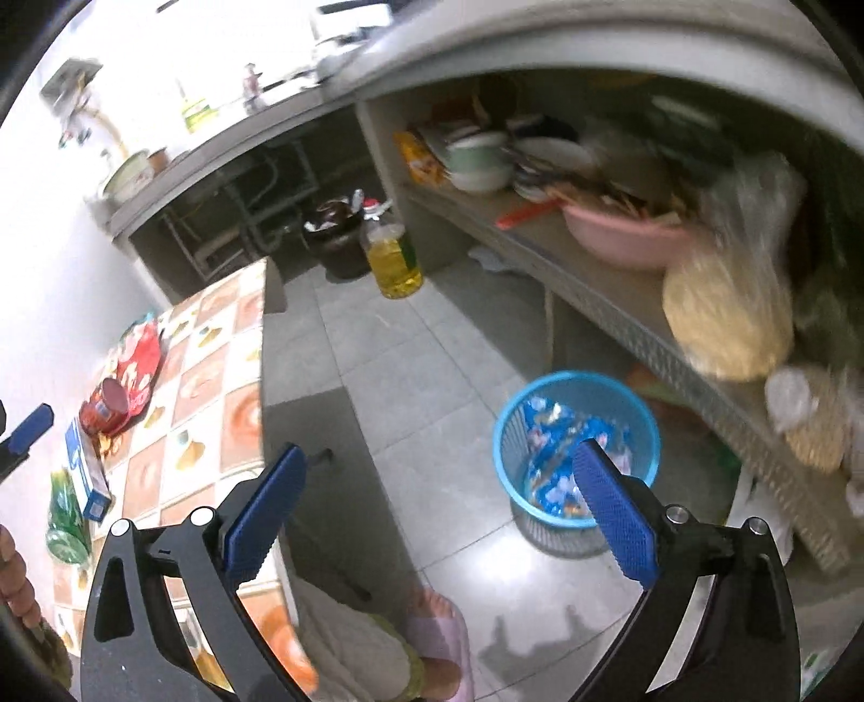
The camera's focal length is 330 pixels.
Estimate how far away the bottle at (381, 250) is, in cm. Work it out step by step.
Physical size ≈ 14.9 cm
Endpoints: (366, 256), (409, 239)
Size in pixels = sqrt((409 - 366)^2 + (256 - 239)^2) = 46 px
Distance = focal length * physical size / size in pixels = 330 * 14.9 / 46 = 106.9 cm
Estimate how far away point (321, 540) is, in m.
0.596
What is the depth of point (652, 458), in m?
0.369
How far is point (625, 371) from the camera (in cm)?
68.0
